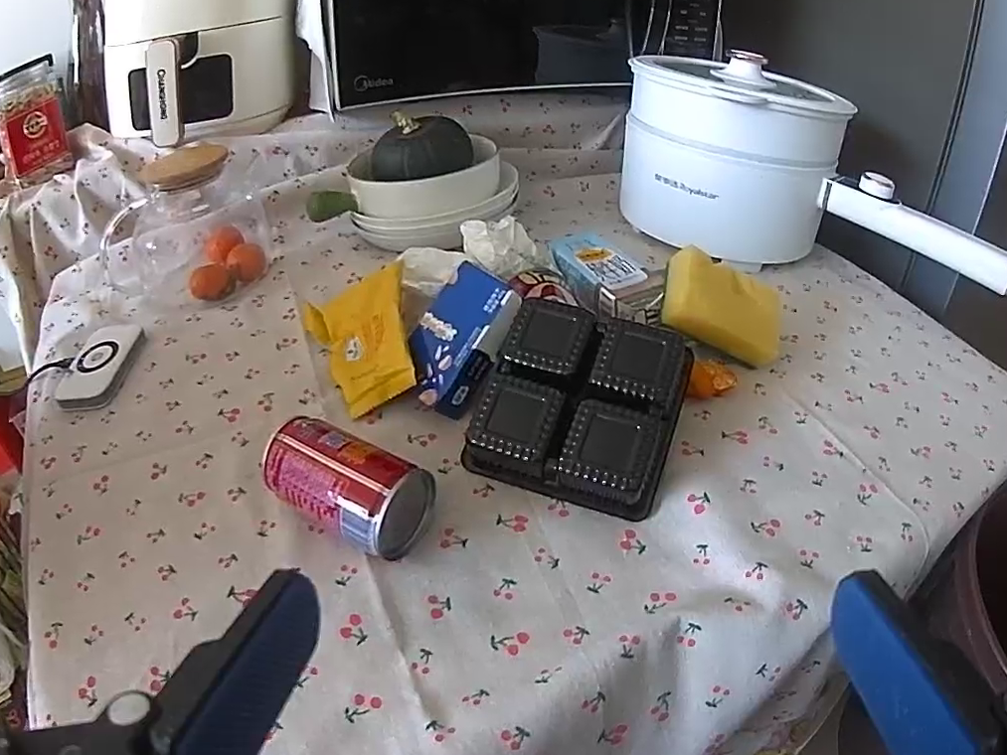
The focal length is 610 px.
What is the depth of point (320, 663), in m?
0.253
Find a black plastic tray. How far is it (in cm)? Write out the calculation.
Location: (575, 419)
Endpoints: (552, 497), (602, 318)
Apparent span = sqrt((602 - 552)**2 + (497 - 318)**2) = 186 px
True span ~ 11.0 cm
Depth = focal length * true span / apparent span = 610 * 11.0 / 186 = 36.1 cm
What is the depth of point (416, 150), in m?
0.518
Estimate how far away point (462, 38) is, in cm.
54.2
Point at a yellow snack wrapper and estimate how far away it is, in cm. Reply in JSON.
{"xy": [359, 325], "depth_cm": 42.4}
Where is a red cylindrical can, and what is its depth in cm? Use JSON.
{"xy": [353, 486], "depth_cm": 28.1}
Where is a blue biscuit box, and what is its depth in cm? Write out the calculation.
Location: (458, 338)
Endpoints: (421, 400), (494, 277)
Apparent span = sqrt((494 - 421)**2 + (400 - 277)**2) = 143 px
True span ~ 9.0 cm
Depth = focal length * true span / apparent span = 610 * 9.0 / 143 = 38.4 cm
